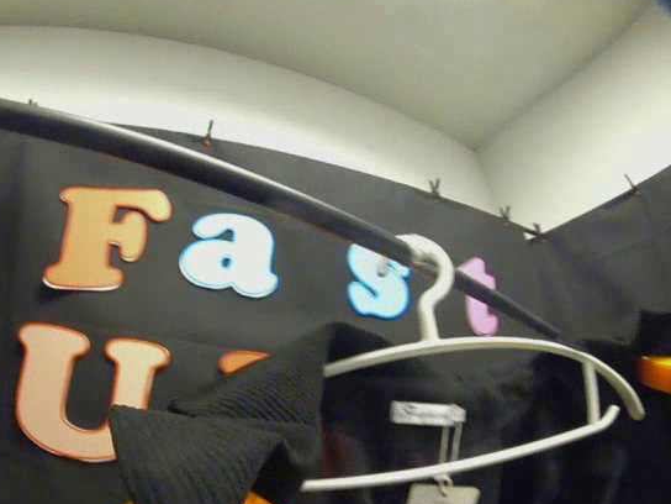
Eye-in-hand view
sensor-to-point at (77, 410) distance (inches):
23
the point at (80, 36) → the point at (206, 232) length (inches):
63
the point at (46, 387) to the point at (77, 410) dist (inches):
3
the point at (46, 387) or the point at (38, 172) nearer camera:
point at (46, 387)
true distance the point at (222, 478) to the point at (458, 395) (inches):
7
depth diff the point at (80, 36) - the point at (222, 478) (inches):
53
